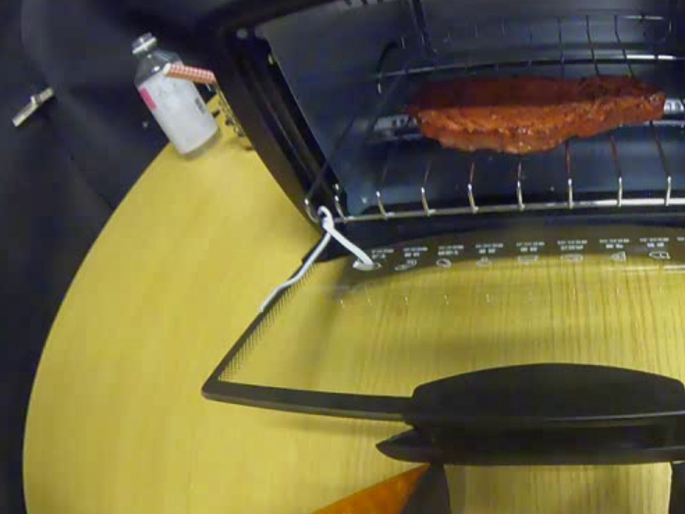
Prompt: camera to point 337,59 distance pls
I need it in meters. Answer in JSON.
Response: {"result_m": 0.257}

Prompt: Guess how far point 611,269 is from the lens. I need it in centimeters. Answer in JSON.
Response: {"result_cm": 21.0}

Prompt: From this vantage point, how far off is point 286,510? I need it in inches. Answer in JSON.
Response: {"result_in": 8.5}

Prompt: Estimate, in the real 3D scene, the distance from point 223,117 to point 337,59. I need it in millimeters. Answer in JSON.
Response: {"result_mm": 363}

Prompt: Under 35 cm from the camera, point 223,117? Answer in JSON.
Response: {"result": false}

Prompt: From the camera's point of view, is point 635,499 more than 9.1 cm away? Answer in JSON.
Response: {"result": true}

